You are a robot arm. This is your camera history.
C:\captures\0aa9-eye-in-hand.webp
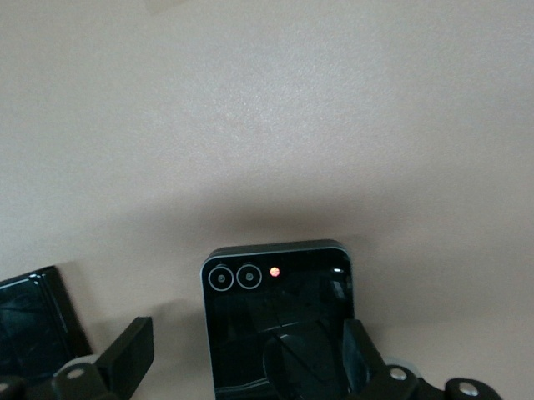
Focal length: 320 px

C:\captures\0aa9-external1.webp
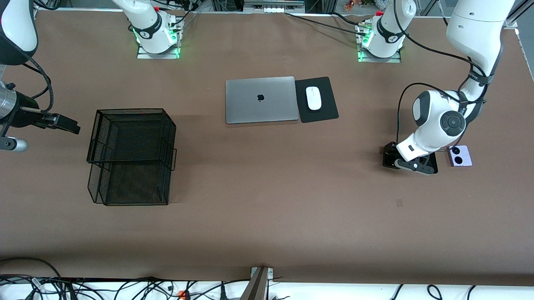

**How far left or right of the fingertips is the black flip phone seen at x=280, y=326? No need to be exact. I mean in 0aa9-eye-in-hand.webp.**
The lateral shift required before the jaws line up with the black flip phone seen at x=280, y=326 is 15 mm right.

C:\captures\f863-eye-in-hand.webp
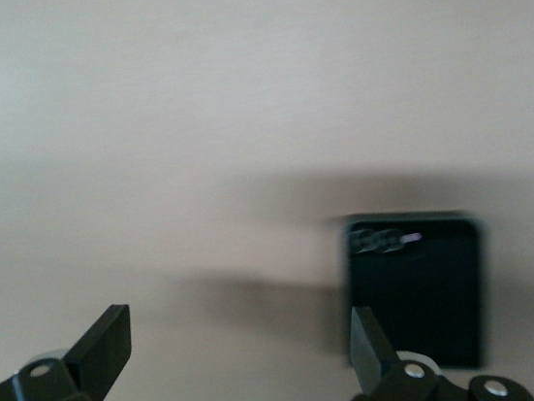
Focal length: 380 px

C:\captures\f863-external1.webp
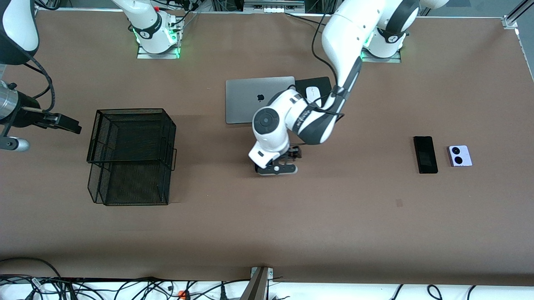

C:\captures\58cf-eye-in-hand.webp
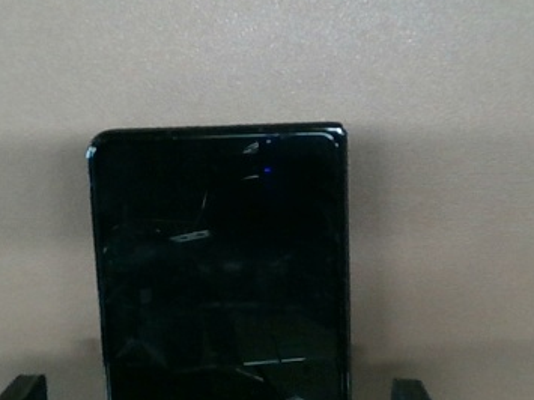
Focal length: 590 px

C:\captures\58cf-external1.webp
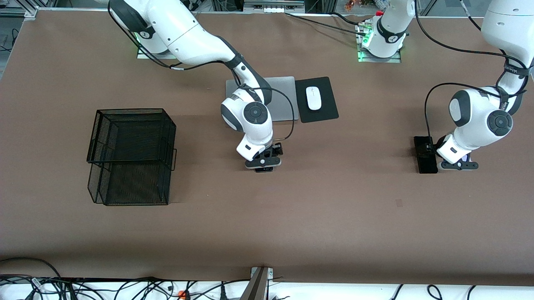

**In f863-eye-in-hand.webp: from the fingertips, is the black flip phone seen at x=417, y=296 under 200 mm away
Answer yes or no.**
yes

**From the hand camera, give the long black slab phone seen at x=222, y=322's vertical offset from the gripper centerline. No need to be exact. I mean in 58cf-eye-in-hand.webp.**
To bring the jaws onto the long black slab phone seen at x=222, y=322 vertically in the wrist view, the gripper should travel 21 mm up.

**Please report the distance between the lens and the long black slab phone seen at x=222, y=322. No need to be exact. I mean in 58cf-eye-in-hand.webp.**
The camera is separated from the long black slab phone seen at x=222, y=322 by 160 mm.

